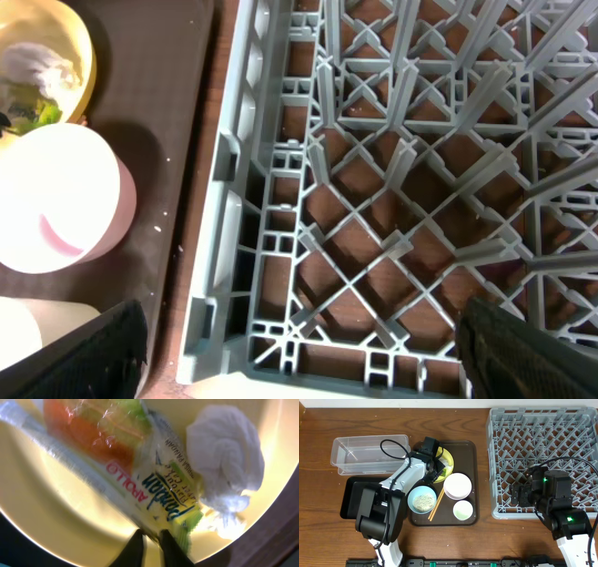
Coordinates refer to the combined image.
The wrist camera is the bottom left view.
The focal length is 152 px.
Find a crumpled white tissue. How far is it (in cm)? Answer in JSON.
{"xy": [229, 460], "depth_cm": 9.3}
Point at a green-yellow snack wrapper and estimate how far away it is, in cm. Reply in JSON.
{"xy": [159, 487], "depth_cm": 9.2}
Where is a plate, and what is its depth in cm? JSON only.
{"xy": [52, 506], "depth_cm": 8.9}
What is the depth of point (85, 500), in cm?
9.6
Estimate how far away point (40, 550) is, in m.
0.10
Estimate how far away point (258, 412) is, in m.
0.10
